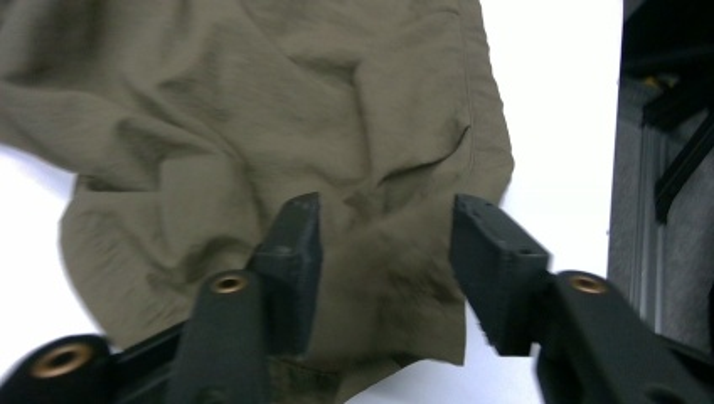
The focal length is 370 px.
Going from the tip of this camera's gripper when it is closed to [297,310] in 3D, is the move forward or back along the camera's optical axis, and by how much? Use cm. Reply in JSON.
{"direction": "back", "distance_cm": 3.9}

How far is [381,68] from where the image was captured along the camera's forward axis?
0.210 m

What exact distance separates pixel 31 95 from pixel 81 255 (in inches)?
2.89

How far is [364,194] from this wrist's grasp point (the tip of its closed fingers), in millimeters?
71

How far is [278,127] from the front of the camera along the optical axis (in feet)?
0.632

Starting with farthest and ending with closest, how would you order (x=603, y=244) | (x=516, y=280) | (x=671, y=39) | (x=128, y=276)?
(x=671, y=39)
(x=603, y=244)
(x=128, y=276)
(x=516, y=280)

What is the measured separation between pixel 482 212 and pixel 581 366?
41 millimetres

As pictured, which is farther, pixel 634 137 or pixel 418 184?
pixel 634 137

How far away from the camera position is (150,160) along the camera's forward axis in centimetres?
17.0

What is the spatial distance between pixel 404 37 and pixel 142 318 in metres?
0.203

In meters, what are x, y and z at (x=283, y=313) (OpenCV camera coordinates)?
(-0.015, 0.023, 0.073)

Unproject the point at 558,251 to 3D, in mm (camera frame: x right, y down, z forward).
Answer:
(112, 28, 202)

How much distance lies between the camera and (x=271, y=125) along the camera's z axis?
0.192 m

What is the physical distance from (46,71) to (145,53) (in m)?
0.043

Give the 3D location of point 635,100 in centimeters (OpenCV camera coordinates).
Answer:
(102.2, -37.1, 132.8)

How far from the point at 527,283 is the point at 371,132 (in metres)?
0.134

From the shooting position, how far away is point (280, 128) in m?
0.192

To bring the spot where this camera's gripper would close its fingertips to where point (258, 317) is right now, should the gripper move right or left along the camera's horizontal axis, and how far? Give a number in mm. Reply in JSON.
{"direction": "left", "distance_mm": 25}

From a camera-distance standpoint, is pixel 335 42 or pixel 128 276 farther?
pixel 335 42

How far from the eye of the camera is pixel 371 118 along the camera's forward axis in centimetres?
19.5

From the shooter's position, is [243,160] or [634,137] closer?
[243,160]

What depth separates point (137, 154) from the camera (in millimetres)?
167

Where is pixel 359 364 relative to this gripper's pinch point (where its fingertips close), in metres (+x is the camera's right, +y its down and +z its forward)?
(-0.007, 0.066, 0.049)

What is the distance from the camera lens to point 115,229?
0.508 feet

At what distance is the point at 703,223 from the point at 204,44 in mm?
1548

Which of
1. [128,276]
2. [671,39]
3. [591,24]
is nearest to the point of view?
[128,276]

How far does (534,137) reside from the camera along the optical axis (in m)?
0.230
